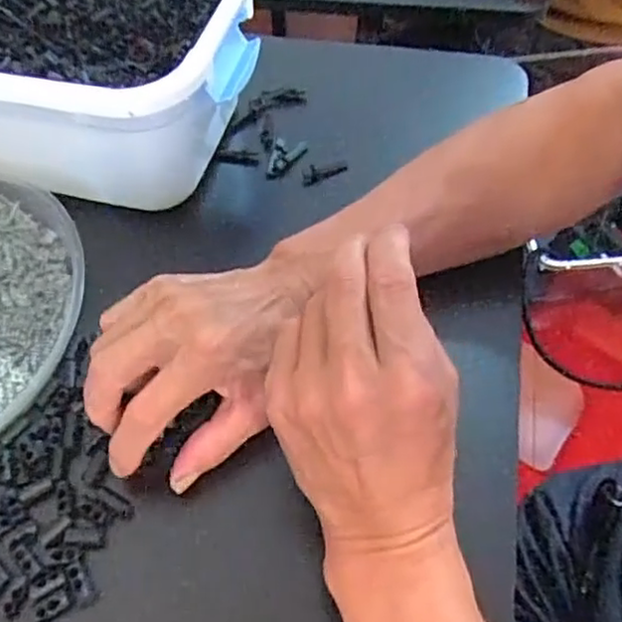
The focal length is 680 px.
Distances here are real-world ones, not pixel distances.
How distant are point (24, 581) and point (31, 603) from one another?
0.037ft

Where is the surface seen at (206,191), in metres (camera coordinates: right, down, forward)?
(-0.083, -0.095, 0.520)

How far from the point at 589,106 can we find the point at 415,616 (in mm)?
284

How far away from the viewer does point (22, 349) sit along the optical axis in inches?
15.70

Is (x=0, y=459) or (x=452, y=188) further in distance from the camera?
(x=452, y=188)

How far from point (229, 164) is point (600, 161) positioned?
24.9 centimetres

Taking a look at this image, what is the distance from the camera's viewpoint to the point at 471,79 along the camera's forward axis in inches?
23.01

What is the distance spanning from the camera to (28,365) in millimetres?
392

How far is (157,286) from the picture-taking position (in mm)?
370

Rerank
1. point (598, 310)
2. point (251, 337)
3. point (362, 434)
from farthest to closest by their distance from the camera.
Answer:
point (598, 310) → point (251, 337) → point (362, 434)

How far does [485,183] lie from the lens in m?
0.40

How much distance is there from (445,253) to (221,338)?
6.36 inches

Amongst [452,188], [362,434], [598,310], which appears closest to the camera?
[362,434]

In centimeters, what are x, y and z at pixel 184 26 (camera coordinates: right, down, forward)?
(-8.9, -20.1, 45.2)

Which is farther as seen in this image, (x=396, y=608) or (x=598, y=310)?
(x=598, y=310)

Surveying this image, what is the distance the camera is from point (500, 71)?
0.57m

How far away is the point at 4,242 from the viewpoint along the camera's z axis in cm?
43.3

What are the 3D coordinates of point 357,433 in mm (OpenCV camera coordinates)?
(17, 48, 284)

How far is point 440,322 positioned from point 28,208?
295 millimetres

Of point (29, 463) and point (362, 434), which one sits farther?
point (29, 463)

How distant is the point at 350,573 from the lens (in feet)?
1.03

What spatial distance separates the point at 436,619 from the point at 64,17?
1.471 ft

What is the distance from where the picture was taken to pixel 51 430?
1.230ft
